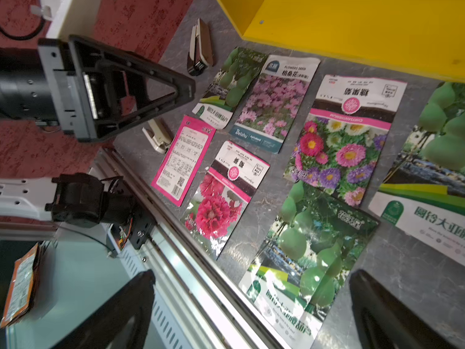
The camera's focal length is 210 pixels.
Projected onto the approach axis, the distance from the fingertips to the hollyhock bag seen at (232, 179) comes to 26.0cm.
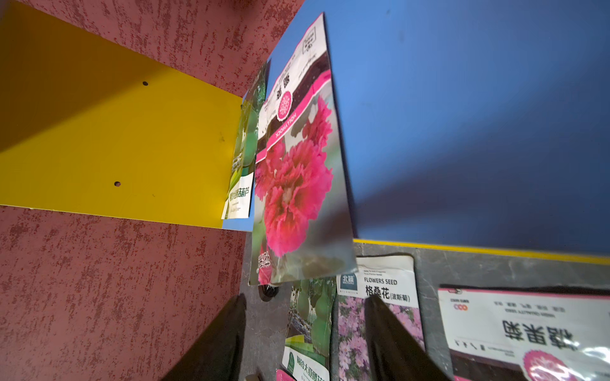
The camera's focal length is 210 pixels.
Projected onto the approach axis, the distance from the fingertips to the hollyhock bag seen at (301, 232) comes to 3.5cm.
